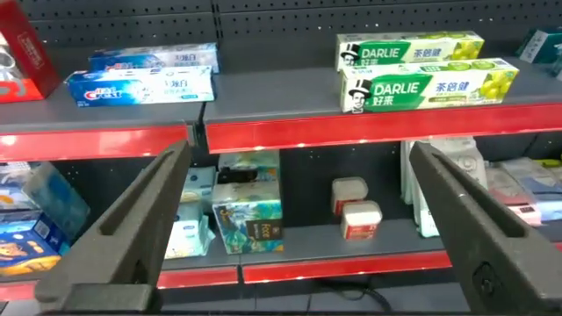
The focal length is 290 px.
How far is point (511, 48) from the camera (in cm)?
52.3
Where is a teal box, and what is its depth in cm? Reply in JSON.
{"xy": [539, 51], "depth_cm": 46.5}
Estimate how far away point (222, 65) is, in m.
0.506
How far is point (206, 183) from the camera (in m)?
0.708
